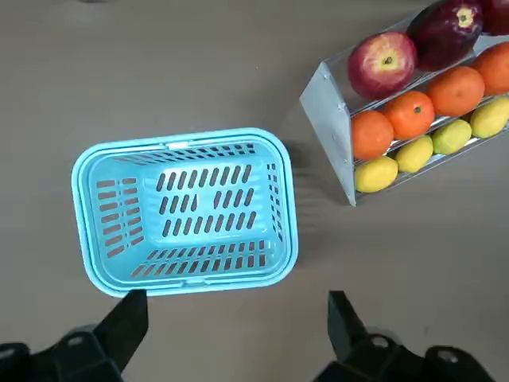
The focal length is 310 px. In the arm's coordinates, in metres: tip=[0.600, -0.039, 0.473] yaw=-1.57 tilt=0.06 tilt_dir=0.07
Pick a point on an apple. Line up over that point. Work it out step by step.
Apple: at (382, 61)
Going straight down, the gripper lands at: (256, 205)
Offset right in the image ~ 0.149 m
Offset up in the image ~ 0.191 m
Image right, in the arm's axes = (cos(yaw), sin(yaw)) = (cos(-1.57), sin(-1.57)) = (0.001, -1.000)
Image up, in the arm's axes = (-sin(yaw), cos(yaw)) = (1.000, 0.001)
Move = offset right * image right + offset up * image up = 0.149 * (0.001, -1.000) + 0.191 * (1.000, 0.001) = (0.191, -0.149) m
Target = tip + move = (0.600, -0.039) + (0.191, -0.149) = (0.791, -0.188) m
Length of the move = sqrt(0.191**2 + (-0.149)**2) = 0.242 m
Lined up before the move (within 0.02 m)? 0.242 >= 0.02, so no
